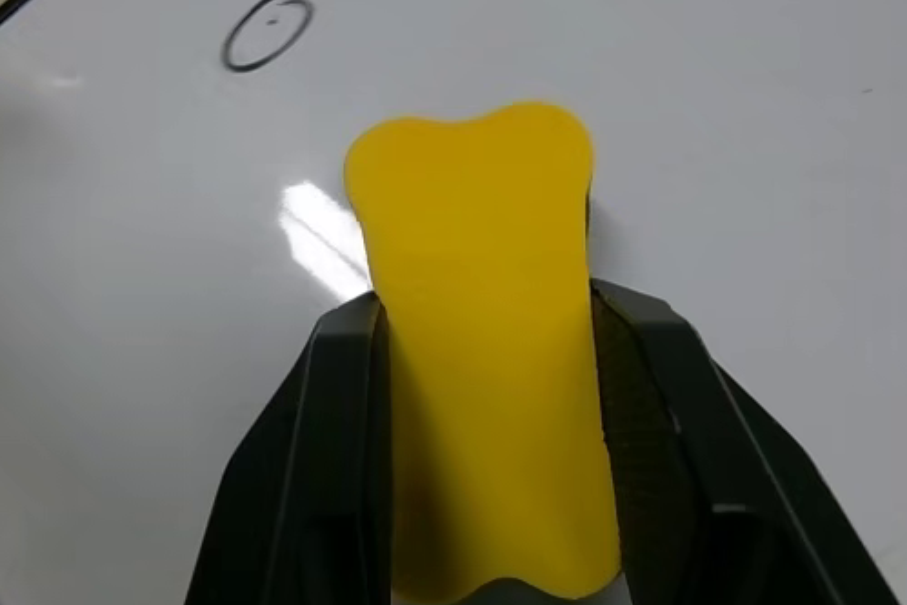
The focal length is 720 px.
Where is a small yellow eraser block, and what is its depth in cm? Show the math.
Location: (471, 206)
Edge pixels: (465, 123), (497, 576)
Apparent size = √((497 − 465)² + (576 − 123)²) = 454 px
Real size ≈ 6.1 cm
Depth = focal length × real size / apparent size = 720 × 6.1 / 454 = 9.7 cm
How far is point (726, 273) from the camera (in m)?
0.11
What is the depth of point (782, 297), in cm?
11.1
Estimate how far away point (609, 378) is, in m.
0.09
